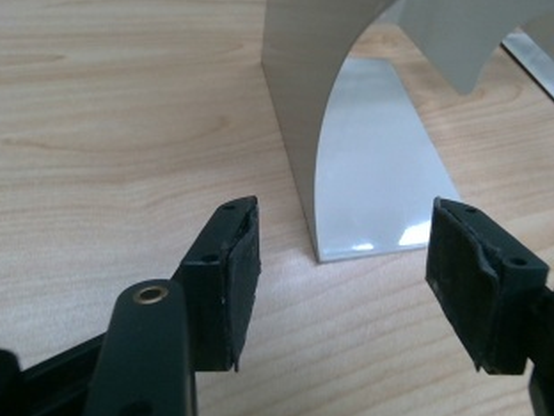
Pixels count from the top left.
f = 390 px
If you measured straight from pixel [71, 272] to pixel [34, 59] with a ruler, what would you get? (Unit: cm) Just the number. 12.7
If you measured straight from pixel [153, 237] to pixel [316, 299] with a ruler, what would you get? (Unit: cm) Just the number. 7.1
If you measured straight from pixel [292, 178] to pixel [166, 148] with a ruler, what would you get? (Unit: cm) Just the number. 6.2
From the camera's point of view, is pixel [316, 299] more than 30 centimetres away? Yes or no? no
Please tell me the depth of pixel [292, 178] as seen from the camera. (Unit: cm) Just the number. 18.7
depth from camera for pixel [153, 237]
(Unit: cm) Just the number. 16.2
